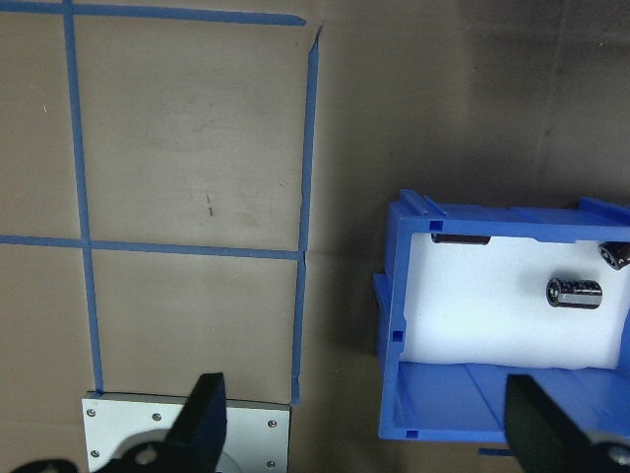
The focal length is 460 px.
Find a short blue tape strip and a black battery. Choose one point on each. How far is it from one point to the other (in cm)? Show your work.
Short blue tape strip: pixel (184, 15), depth ≈ 43.7 cm
Black battery: pixel (565, 293), depth ≈ 45.2 cm
Difference across the image ≈ 46.0 cm
Depth difference = 45.2 - 43.7 = 1.5 cm
Straight-line distance = sqrt(difference across the image^2 + depth difference^2) = sqrt(46.0^2 + 1.5^2) = 46.0 cm
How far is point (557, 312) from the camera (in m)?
0.489
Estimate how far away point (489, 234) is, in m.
0.349
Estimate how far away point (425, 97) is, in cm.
45.3
